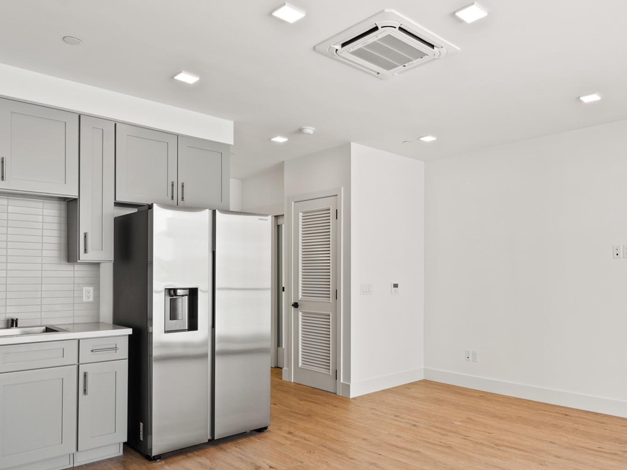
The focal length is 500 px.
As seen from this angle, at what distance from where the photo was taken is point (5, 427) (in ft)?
11.3

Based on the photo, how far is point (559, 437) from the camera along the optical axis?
365cm

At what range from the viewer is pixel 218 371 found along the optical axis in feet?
13.3

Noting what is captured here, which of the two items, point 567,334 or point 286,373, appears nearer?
point 567,334

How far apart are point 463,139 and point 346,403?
301 cm

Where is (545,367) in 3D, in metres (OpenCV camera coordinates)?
(2.39, 1.36, 4.73)

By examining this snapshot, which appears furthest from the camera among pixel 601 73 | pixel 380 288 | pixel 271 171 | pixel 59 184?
pixel 271 171

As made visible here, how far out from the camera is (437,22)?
2.78 meters

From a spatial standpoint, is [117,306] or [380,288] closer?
[117,306]

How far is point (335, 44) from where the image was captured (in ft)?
10.2

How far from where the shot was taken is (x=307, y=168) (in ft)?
19.9

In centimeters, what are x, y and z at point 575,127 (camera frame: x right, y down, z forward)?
(255, -106, 454)

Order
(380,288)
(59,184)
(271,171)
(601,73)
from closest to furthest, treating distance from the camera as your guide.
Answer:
(601,73), (59,184), (380,288), (271,171)

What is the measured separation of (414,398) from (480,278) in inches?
60.6

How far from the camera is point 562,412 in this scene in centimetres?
433

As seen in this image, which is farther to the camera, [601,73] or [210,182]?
[210,182]

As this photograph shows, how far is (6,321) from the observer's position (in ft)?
13.3

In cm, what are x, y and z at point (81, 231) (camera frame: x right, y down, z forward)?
(-166, -1, 413)

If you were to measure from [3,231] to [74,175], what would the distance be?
0.62 m

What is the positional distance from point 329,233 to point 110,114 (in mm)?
2372

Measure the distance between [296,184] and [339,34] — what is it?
3240mm

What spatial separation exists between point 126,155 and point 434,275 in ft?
11.6

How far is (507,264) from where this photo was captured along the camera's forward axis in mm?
5164
